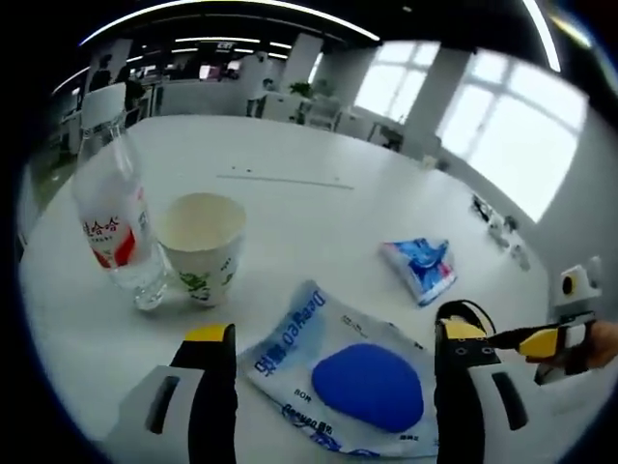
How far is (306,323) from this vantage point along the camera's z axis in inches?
6.52

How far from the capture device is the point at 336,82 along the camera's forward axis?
4033 millimetres

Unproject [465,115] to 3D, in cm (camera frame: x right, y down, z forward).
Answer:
(172.6, -154.4, 180.5)

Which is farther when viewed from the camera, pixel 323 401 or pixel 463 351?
pixel 323 401

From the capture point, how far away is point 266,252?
23.0 cm

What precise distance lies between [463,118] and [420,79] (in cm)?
111.7

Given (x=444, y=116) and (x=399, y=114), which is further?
(x=399, y=114)

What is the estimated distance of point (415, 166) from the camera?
0.999 metres

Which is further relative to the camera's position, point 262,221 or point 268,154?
point 268,154

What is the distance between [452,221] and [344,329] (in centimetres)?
53.3

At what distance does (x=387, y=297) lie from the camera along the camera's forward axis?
0.239m

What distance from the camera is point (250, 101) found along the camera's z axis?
199.7 centimetres

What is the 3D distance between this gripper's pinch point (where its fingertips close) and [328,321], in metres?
0.057

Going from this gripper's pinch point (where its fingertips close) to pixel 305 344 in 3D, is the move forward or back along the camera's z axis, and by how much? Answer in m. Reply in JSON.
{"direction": "forward", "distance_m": 0.030}

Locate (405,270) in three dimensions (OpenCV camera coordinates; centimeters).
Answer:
(10.1, 4.2, 25.7)

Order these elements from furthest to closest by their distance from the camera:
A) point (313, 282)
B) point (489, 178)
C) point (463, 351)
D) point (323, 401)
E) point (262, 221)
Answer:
point (489, 178) > point (262, 221) > point (313, 282) > point (323, 401) > point (463, 351)

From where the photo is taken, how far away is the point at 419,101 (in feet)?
7.942

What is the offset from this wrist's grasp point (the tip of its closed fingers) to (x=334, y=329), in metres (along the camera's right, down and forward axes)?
(0.008, 0.032, 0.049)

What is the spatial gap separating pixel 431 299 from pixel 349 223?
0.574 ft

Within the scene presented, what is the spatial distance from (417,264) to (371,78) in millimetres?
4606

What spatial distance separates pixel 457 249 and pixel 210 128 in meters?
0.794

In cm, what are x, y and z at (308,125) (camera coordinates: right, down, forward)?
(-30.0, -167.0, 270.0)

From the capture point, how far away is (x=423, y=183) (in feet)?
2.490

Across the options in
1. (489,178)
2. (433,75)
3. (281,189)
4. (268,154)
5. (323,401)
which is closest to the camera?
(323,401)

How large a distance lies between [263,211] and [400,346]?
248 mm

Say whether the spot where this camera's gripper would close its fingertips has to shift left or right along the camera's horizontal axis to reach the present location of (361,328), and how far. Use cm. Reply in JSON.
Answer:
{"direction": "right", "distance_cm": 3.4}

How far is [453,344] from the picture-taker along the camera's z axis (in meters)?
0.070
